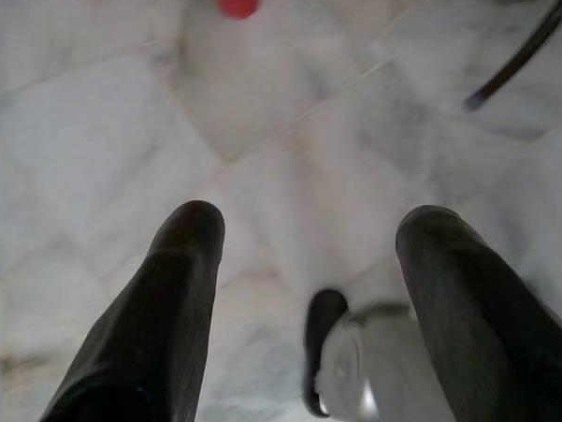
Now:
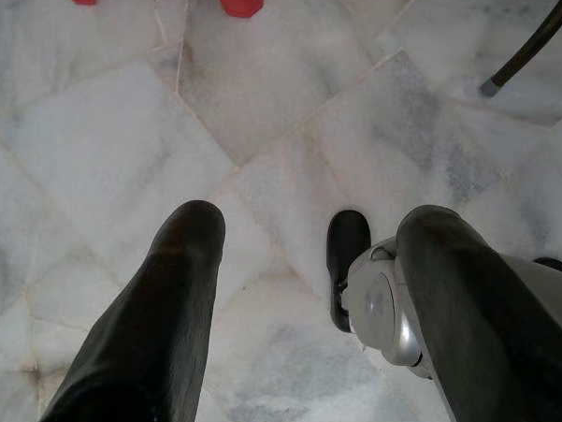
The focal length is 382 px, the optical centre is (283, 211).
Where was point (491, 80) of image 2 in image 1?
[476, 94]
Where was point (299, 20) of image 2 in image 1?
[293, 24]
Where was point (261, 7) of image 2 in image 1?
[256, 9]
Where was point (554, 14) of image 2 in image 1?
[536, 34]
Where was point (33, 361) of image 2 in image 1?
[3, 352]
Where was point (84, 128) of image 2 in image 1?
[72, 118]
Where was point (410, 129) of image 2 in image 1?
[396, 137]
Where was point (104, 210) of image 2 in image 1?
[87, 200]
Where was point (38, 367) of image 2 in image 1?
[9, 358]
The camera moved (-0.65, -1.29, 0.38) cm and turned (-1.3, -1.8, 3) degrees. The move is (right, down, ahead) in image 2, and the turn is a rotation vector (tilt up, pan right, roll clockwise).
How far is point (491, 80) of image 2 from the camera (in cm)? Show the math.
Same point in image 1: (476, 94)
Lens distortion: small
Corrected for the turn = (476, 94) rotated by (1.3, 1.8, -3) degrees = (486, 72)
Disparity in y = 72 - 80 = -8 px, too small to triangulate
Depth: about 59.0 cm
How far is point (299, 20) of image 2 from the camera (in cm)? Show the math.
Same point in image 1: (293, 24)
Lens distortion: small
Corrected for the turn = (293, 24) rotated by (1.3, 1.8, -3) degrees = (295, 12)
Disparity in y = 12 - 20 = -8 px, too small to triangulate
Depth: about 63.5 cm
